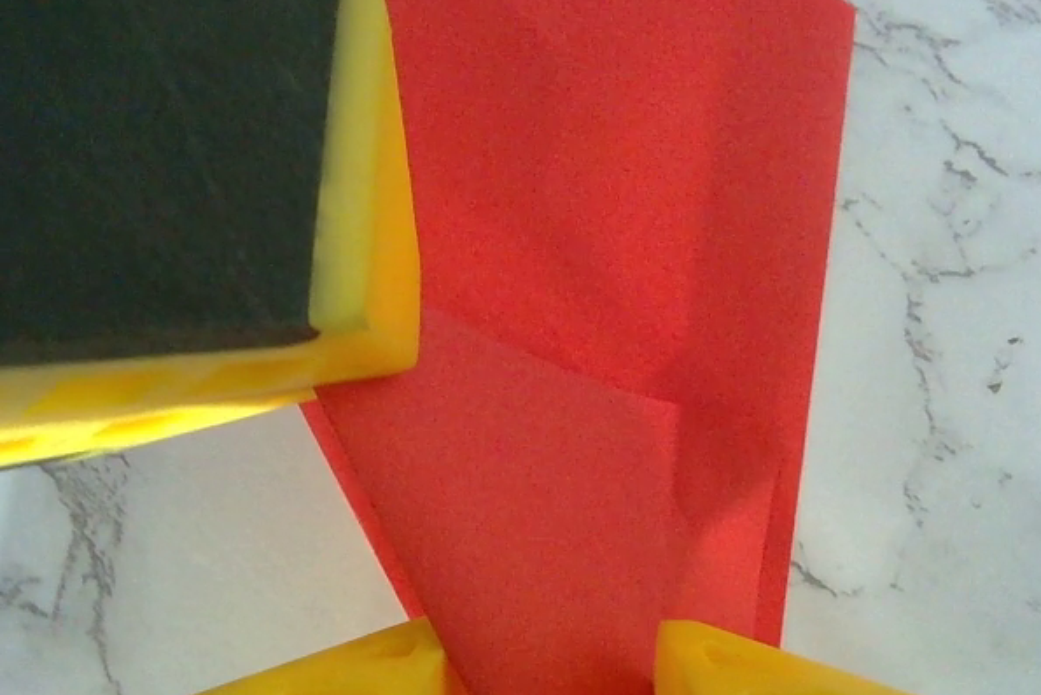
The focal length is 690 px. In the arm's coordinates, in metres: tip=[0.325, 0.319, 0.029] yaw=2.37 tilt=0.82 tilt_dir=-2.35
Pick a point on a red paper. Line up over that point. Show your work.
Red paper: at (578, 477)
Going straight down, the gripper lands at: (563, 653)
Gap right in the picture ~ 0.002 m
Gap up in the picture ~ 0.025 m
Picture right, in the arm's axes = (cos(yaw), sin(yaw)) = (cos(2.37), sin(2.37)) = (-0.717, 0.697)
Picture up, in the arm's axes = (-sin(yaw), cos(yaw)) = (-0.697, -0.717)
Move = gap right * picture right + gap up * picture up = 0.002 * (-0.717, 0.697) + 0.025 * (-0.697, -0.717) = (-0.019, -0.017) m
New position = tip + move = (0.325, 0.319) + (-0.019, -0.017) = (0.306, 0.302) m
Distance to move = sqrt((-0.019)**2 + (-0.017)**2) = 0.025 m
Lined up before moving (within 0.02 m)? 0.025 >= 0.02, so no
